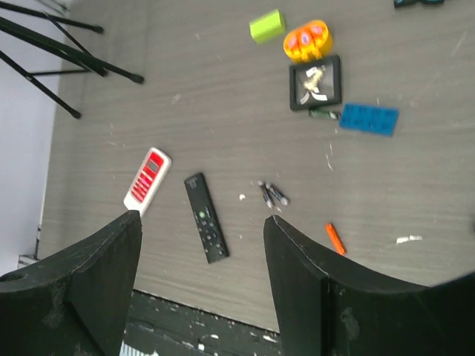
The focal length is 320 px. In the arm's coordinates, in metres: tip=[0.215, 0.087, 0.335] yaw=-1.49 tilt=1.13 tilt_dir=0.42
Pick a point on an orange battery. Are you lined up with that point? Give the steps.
Orange battery: at (330, 229)
Where the gripper would land if lowered straight down: (351, 221)
Error right in the image ≈ -0.026 m
Error up in the image ≈ -0.011 m
Image right, in the arm's axes = (cos(yaw), sin(yaw)) = (cos(-1.49), sin(-1.49)) = (0.081, -0.997)
Image up, in the arm's axes = (-sin(yaw), cos(yaw)) = (0.997, 0.081)
Move = error right × image right + error up × image up = -0.026 × (0.081, -0.997) + (-0.011) × (0.997, 0.081) = (-0.013, 0.025) m
New position = tip + move = (0.215, 0.087) + (-0.013, 0.025) = (0.202, 0.112) m
Distance to move = √((-0.013)² + 0.025²) = 0.028 m
Lined up (within 0.02 m)? 0.028 ≥ 0.02, so no
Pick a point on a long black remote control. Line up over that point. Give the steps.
Long black remote control: at (210, 231)
Where the gripper would land if lowered straight down: (351, 221)
Error right in the image ≈ -0.214 m
Error up in the image ≈ -0.018 m
Image right, in the arm's axes = (cos(yaw), sin(yaw)) = (cos(-1.49), sin(-1.49)) = (0.081, -0.997)
Image up, in the arm's axes = (-sin(yaw), cos(yaw)) = (0.997, 0.081)
Move = error right × image right + error up × image up = -0.214 × (0.081, -0.997) + (-0.018) × (0.997, 0.081) = (-0.035, 0.212) m
New position = tip + move = (0.215, 0.087) + (-0.035, 0.212) = (0.180, 0.299) m
Distance to move = √((-0.035)² + 0.212²) = 0.215 m
Lined up to begin with (within 0.02 m)? 0.215 ≥ 0.02, so no
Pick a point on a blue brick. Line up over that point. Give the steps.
Blue brick: at (369, 119)
Where the gripper would land if lowered straight down: (351, 221)
Error right in the image ≈ 0.033 m
Error up in the image ≈ 0.129 m
Image right, in the arm's axes = (cos(yaw), sin(yaw)) = (cos(-1.49), sin(-1.49)) = (0.081, -0.997)
Image up, in the arm's axes = (-sin(yaw), cos(yaw)) = (0.997, 0.081)
Move = error right × image right + error up × image up = 0.033 × (0.081, -0.997) + 0.129 × (0.997, 0.081) = (0.131, -0.022) m
New position = tip + move = (0.215, 0.087) + (0.131, -0.022) = (0.346, 0.065) m
Distance to move = √(0.131² + (-0.022)²) = 0.133 m
Lined up to begin with (within 0.02 m)? 0.133 ≥ 0.02, so no
